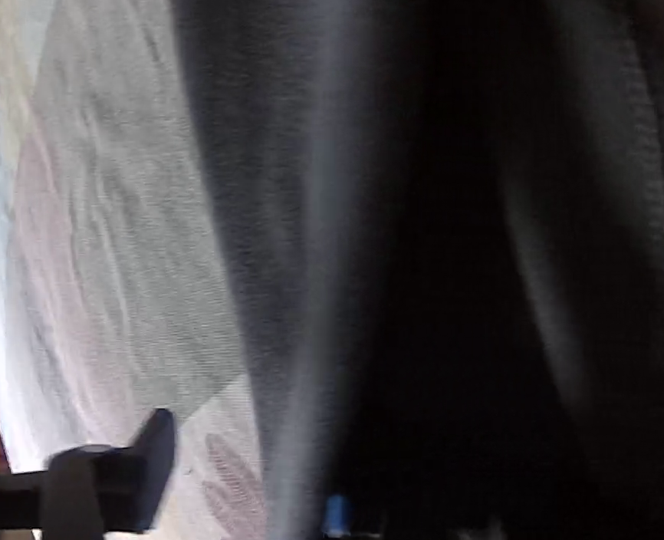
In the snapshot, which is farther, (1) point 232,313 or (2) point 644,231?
(1) point 232,313

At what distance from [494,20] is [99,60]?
0.19 m

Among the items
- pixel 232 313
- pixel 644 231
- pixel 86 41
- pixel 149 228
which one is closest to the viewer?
pixel 644 231

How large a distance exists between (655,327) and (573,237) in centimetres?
1.8

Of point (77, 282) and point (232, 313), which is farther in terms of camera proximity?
point (77, 282)

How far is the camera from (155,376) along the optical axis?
0.710 ft

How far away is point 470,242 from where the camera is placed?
3.58 inches

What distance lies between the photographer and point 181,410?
0.20 m

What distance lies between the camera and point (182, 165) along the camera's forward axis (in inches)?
6.76

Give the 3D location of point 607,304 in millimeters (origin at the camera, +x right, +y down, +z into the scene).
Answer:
(41, 5, 77)

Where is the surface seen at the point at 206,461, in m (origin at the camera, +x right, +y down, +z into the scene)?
(-0.044, 0.069, 0.194)

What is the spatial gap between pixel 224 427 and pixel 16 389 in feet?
1.78

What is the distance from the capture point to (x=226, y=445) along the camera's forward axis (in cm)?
17.9

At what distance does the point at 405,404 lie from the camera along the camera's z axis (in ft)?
0.34

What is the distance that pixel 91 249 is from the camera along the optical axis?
0.25 metres

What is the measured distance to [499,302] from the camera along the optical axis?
8.9 centimetres

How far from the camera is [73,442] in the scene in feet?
1.22

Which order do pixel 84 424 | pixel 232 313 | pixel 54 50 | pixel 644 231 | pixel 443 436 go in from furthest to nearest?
pixel 84 424, pixel 54 50, pixel 232 313, pixel 443 436, pixel 644 231

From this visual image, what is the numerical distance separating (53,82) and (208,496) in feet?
0.76

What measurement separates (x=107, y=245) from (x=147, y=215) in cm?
4.9

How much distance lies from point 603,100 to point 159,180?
0.15 m

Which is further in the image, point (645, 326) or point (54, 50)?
point (54, 50)

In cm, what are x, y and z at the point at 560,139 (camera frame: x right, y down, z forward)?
(3.4, -1.9, 7.8)
